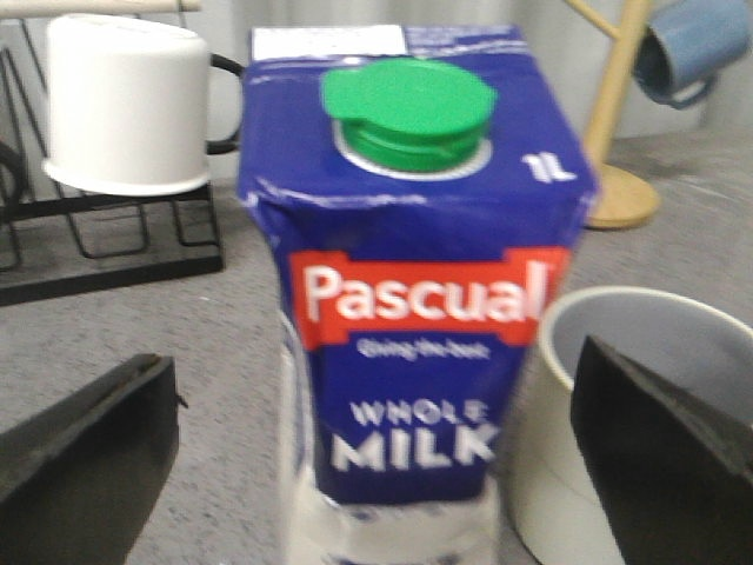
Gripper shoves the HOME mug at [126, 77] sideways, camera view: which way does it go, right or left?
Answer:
left
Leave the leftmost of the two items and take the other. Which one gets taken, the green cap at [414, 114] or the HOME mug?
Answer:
the green cap
